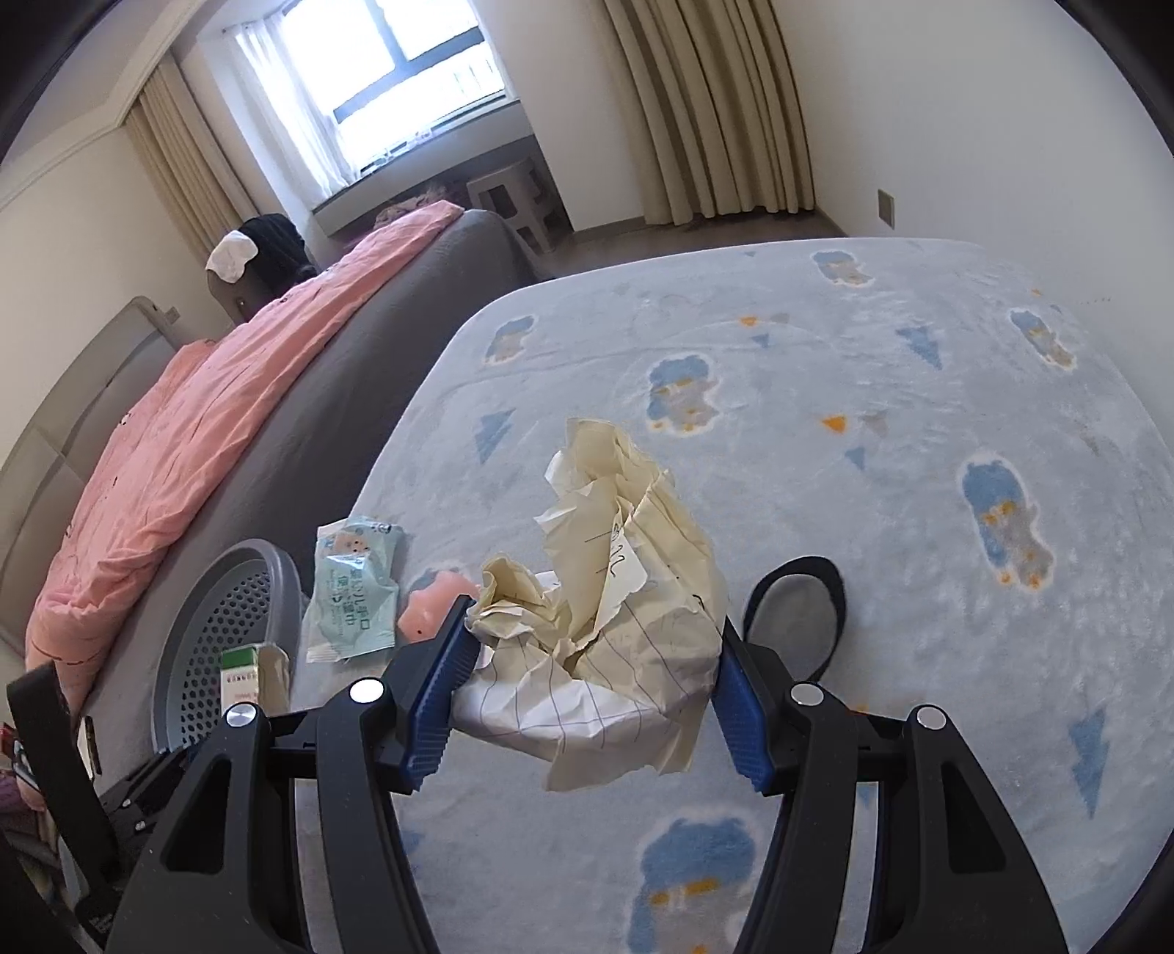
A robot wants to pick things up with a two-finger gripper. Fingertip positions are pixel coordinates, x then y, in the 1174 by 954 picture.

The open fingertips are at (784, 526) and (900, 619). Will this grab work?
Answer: No

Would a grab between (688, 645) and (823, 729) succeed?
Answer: No

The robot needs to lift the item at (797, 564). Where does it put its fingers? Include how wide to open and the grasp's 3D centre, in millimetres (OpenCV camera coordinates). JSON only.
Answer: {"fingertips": [[727, 595], [865, 629]], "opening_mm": 68, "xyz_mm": [93, 54, 182]}

